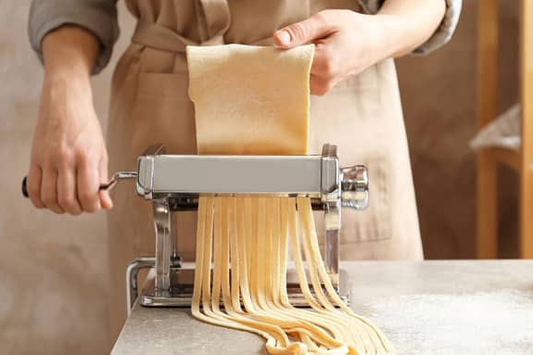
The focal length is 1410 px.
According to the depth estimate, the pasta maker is 1.34 meters from the camera.
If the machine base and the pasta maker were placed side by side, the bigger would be the pasta maker.
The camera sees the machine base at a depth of 1.46 meters.
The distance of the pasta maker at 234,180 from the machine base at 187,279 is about 0.17 meters.
